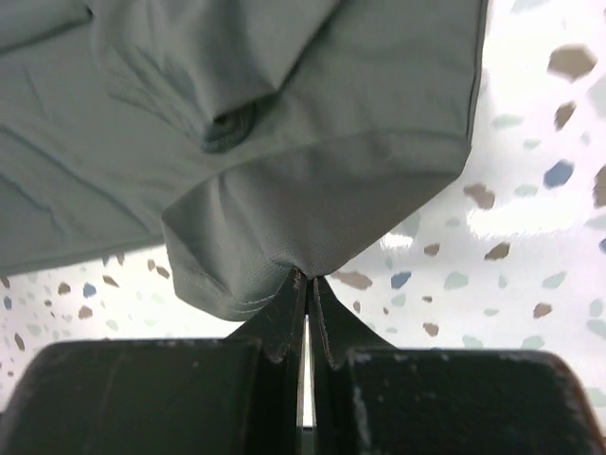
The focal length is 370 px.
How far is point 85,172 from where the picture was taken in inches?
11.89

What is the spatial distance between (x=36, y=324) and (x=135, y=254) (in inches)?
6.69

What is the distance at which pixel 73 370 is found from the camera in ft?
0.106

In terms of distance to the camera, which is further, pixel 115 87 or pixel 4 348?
pixel 4 348

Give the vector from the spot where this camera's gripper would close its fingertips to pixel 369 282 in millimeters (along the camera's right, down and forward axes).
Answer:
(42, 16, 105)

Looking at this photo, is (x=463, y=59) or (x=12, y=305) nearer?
(x=463, y=59)

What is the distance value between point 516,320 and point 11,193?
422 millimetres

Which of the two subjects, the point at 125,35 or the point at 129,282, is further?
the point at 129,282

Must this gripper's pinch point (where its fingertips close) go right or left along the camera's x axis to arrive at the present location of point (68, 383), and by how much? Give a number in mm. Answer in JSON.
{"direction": "left", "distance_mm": 19}

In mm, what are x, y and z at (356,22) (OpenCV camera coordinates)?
(27, -123, 216)

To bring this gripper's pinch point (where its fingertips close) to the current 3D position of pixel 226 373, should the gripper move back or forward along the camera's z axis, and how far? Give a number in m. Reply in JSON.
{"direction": "back", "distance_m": 0.117}

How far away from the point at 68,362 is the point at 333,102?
8.73 inches

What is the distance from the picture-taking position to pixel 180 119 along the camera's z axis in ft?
0.855

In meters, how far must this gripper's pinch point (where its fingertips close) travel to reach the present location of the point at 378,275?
0.113

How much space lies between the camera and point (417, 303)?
0.813ft

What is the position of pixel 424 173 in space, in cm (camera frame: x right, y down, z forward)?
(6.7, -3.5, 21.9)

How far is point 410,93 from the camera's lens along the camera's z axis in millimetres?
216

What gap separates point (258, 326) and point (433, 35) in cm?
19.5

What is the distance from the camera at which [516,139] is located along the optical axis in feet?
0.675

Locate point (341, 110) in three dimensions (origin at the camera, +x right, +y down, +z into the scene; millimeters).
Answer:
(19, -76, 231)

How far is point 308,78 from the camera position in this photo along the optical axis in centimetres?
23.1

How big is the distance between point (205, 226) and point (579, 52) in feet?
0.721

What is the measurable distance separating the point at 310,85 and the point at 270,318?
17.9 centimetres

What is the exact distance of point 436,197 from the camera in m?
0.227

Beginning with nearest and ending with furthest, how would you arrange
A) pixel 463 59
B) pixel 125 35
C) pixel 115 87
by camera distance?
pixel 463 59
pixel 125 35
pixel 115 87

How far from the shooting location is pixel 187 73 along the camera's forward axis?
0.222 m

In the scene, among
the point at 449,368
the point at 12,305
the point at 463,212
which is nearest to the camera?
the point at 449,368
